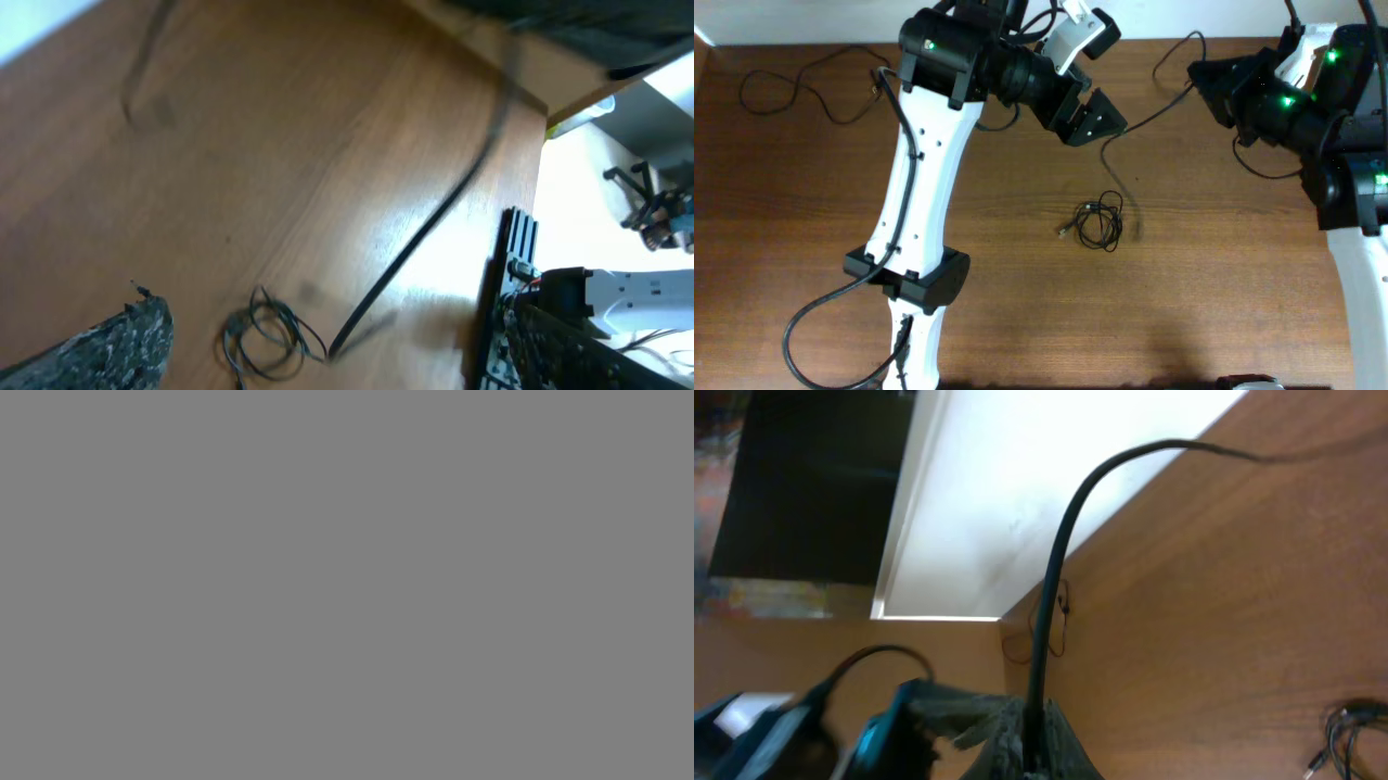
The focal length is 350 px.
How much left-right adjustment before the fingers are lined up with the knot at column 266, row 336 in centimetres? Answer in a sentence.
Lining my fingers up with the knot at column 266, row 336 takes a sideways move of 9.8 cm to the left.

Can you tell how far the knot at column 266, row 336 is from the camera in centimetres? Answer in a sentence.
The knot at column 266, row 336 is at a depth of 42.3 cm.

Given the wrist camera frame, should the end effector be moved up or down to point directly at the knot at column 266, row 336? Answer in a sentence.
In this camera frame, the fingers aim at the knot at column 266, row 336 once they move down.

